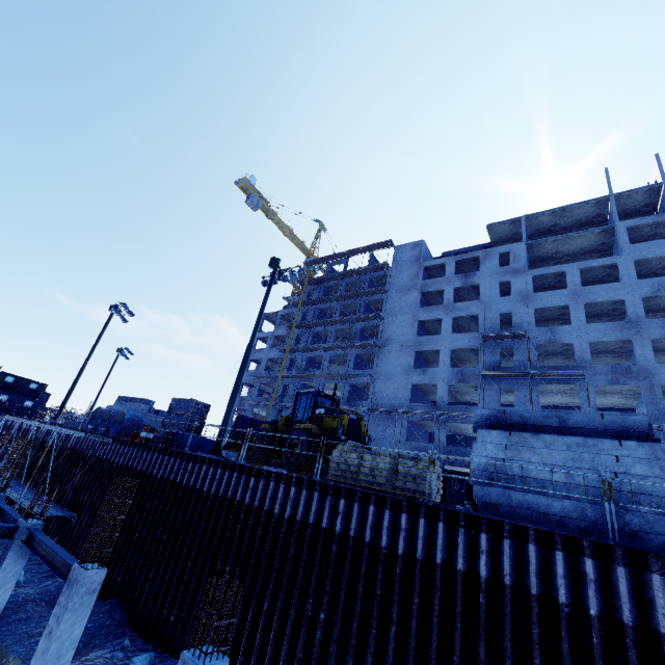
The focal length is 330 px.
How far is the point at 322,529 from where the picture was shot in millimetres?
10109

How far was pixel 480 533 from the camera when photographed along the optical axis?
26.1 ft

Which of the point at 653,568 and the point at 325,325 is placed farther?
the point at 325,325

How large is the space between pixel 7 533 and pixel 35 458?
16.8 meters

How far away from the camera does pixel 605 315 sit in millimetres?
32844

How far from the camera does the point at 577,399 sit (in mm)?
32688

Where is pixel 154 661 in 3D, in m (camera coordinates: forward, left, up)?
(10.74, 5.76, -10.62)

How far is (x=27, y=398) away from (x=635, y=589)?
209ft

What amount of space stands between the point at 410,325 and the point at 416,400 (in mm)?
8895

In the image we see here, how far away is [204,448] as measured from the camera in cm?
1831

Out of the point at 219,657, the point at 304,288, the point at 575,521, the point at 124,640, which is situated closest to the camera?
the point at 219,657

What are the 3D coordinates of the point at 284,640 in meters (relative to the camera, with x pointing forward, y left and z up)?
(9.41, 1.37, -8.72)

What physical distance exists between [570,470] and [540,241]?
35569 mm

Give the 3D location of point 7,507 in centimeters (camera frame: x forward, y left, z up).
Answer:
(1318, 1287, -694)

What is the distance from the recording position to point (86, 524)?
56.0 ft

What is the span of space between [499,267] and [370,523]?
35.5 m

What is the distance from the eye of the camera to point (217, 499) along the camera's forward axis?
13117mm

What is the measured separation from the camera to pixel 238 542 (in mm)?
11578

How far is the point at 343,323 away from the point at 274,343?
56.3 feet

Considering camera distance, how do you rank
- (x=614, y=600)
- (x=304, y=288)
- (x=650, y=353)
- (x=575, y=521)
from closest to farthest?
(x=614, y=600)
(x=575, y=521)
(x=650, y=353)
(x=304, y=288)

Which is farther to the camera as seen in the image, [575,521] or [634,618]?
[575,521]

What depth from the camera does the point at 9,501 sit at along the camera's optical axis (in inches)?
909

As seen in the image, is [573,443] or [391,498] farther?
[391,498]
